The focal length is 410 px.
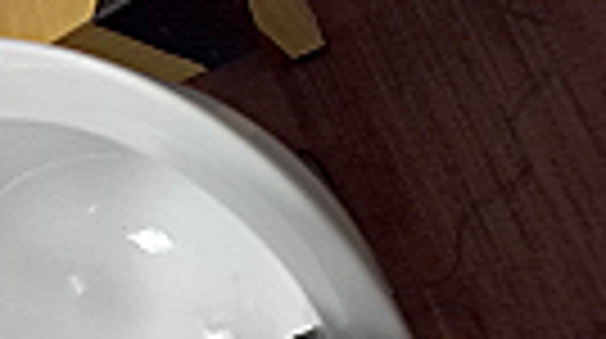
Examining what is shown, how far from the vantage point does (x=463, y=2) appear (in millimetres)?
858

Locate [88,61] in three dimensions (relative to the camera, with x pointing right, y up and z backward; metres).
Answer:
(-0.063, 0.032, -0.116)

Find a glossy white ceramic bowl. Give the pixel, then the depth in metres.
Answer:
[92,255], 0.199 metres

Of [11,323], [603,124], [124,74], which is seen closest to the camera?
[124,74]

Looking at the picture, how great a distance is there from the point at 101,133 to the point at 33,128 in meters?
0.044

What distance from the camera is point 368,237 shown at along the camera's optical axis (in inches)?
37.35

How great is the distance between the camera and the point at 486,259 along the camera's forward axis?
34.77 inches

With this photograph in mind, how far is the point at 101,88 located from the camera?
0.383 feet

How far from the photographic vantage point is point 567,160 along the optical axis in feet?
2.718

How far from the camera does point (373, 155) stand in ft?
3.063

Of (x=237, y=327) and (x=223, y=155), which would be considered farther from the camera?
(x=237, y=327)

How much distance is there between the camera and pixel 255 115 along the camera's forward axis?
39.66 inches

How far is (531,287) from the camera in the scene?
86.1cm

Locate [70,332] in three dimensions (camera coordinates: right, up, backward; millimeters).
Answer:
(-115, -81, -195)

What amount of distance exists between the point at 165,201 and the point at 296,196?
0.094m

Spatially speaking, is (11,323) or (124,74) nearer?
(124,74)

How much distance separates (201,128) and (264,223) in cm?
3.5

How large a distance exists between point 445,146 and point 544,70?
9.13 inches
